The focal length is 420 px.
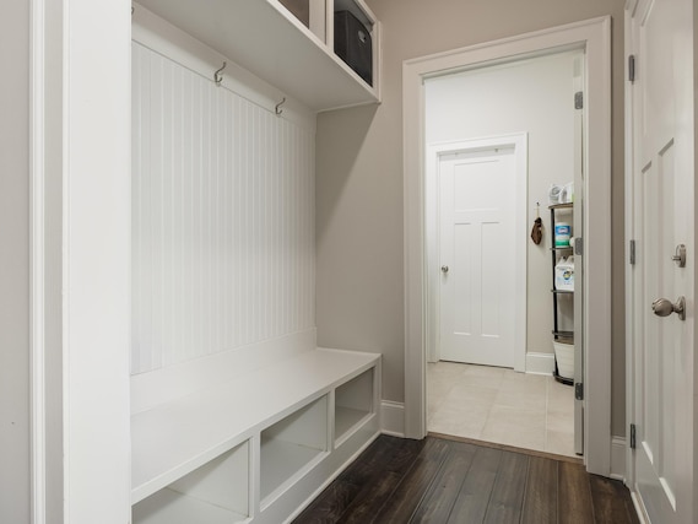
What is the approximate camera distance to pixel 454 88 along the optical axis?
12.9ft

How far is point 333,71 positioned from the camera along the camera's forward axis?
202 cm

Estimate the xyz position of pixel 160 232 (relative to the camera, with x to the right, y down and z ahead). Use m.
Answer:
(-0.73, -0.11, 1.61)

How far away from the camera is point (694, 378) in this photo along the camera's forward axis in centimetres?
99

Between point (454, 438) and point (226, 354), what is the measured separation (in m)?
1.33

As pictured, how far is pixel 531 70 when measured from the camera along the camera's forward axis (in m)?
3.70

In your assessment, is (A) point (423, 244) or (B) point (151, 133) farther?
(A) point (423, 244)

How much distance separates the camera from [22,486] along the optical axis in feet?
2.50

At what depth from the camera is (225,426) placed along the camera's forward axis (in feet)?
4.63

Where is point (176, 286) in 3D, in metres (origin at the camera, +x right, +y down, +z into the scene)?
(-0.70, 0.10, 1.68)

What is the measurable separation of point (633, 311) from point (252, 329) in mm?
1708

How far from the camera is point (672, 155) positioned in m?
1.25

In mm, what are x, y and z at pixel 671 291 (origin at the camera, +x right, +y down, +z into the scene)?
(948, 86, 1272)

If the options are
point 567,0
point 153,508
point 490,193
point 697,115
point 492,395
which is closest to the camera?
point 697,115

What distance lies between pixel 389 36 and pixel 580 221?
56.5 inches

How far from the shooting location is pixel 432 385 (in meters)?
3.33

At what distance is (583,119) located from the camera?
2104 mm

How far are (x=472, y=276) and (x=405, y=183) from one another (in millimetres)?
1982

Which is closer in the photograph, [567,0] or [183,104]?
[183,104]

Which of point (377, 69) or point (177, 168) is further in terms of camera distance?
point (377, 69)

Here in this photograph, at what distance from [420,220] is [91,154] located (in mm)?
1803

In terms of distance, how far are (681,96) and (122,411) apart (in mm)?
1531

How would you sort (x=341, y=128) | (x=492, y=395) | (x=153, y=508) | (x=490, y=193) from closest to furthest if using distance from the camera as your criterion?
(x=153, y=508), (x=341, y=128), (x=492, y=395), (x=490, y=193)
